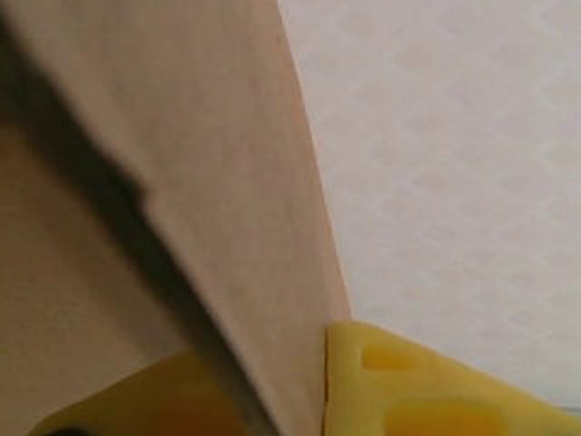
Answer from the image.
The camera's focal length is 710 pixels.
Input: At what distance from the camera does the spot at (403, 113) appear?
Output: ~55.0 centimeters
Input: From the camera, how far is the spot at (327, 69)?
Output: ~53.8 centimeters
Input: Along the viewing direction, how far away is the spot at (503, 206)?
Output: ~60.1 centimeters
